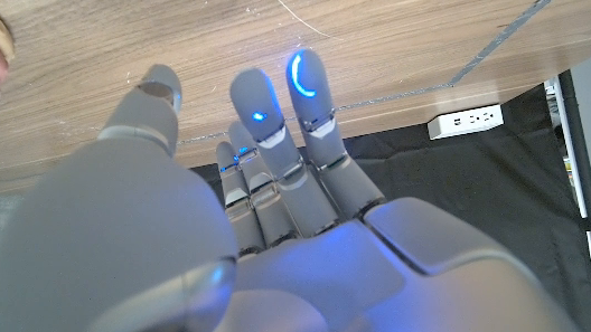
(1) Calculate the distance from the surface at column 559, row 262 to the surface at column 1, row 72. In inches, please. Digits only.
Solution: 38.9
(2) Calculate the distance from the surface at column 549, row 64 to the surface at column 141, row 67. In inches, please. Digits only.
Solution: 23.6
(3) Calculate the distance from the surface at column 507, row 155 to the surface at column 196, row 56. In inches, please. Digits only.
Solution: 29.8
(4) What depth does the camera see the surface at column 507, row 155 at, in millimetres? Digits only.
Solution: 666
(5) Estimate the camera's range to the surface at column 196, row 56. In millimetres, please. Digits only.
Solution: 254
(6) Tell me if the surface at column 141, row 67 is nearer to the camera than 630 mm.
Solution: Yep.
